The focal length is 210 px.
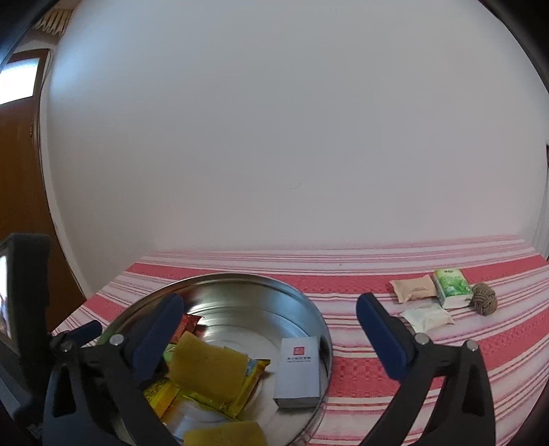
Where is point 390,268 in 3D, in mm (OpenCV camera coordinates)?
(225, 66, 344)

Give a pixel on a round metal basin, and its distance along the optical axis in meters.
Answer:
[309, 309], 0.231 meters

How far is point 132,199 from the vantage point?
1.860ft

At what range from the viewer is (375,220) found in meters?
0.41

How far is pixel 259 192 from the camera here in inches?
17.95

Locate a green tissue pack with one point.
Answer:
[451,286]

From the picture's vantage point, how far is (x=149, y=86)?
15.39 inches

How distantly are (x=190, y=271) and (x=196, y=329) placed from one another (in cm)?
21.8

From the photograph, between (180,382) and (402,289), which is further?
(402,289)

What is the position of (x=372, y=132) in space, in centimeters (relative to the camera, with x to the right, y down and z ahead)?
(19.9, -19.1, 33.9)

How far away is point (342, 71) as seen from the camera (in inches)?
11.79

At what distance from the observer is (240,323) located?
0.894ft

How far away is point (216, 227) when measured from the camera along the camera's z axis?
0.52m

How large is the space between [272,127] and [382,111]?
221 millimetres

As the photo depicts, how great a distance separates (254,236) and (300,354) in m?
0.34

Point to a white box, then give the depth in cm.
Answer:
[299,371], 16.5 cm

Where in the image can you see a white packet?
(427, 317)

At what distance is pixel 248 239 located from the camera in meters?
0.51

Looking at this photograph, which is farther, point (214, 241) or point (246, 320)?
point (214, 241)

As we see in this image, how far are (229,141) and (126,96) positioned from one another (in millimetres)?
381

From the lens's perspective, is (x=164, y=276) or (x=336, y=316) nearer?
(x=336, y=316)

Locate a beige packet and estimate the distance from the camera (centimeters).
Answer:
(413, 288), 25.5 centimeters

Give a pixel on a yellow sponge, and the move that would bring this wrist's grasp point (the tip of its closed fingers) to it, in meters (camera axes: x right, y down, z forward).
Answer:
(208,372), offset (-0.054, 0.086, 0.023)
